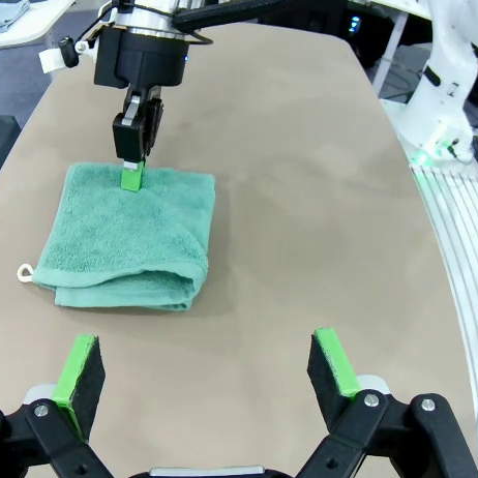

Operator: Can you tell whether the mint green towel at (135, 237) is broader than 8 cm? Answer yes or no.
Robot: Yes
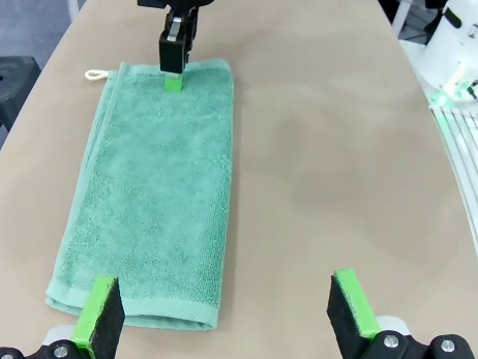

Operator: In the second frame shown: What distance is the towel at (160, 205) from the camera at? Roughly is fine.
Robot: Roughly 39 cm
